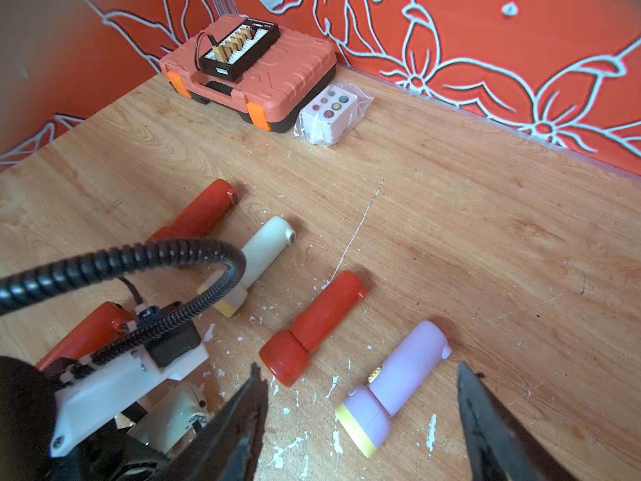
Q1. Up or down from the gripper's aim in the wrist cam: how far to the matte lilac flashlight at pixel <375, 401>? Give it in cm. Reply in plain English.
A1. Target offset 14.3 cm down.

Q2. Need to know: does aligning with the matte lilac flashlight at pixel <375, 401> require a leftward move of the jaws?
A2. no

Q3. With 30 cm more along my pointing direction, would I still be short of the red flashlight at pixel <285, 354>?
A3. no

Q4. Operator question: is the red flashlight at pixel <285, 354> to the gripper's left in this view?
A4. yes

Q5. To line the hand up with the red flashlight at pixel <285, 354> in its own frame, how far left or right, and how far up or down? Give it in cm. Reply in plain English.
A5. It's 7.4 cm left and 12.3 cm down in the gripper's frame.

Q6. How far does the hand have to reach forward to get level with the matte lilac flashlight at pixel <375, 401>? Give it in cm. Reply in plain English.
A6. Still 9.0 cm.

